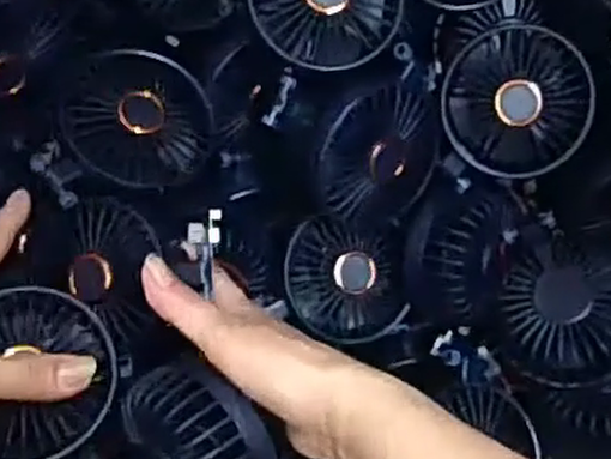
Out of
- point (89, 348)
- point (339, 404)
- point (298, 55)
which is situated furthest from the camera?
point (298, 55)

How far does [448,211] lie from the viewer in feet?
1.831

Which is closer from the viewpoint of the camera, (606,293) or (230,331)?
(230,331)

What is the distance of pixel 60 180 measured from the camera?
50.6 centimetres

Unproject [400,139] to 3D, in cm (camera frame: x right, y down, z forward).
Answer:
(5.5, -5.2, 52.8)

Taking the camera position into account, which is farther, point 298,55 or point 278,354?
point 298,55

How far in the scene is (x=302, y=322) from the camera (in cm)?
56.7

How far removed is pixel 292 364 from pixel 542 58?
0.801 ft

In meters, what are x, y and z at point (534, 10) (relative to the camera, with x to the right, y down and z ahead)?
(0.140, -0.134, 0.561)

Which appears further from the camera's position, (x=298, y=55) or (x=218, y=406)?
(x=298, y=55)

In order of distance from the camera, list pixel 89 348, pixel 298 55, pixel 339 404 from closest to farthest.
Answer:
1. pixel 339 404
2. pixel 89 348
3. pixel 298 55

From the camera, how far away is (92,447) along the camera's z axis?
52.4cm

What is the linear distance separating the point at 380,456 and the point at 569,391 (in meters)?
0.160

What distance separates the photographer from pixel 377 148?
517mm

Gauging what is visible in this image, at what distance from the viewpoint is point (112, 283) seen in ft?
1.616

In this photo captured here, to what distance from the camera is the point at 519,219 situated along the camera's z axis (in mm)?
567

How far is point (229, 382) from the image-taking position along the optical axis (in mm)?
437

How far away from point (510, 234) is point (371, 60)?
136 millimetres

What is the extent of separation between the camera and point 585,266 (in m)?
0.514

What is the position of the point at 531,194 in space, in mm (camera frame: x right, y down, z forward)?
(149, -23, 606)

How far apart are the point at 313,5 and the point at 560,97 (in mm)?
154

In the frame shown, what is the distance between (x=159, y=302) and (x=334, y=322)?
0.499 feet

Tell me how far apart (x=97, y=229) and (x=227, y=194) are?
0.098 meters
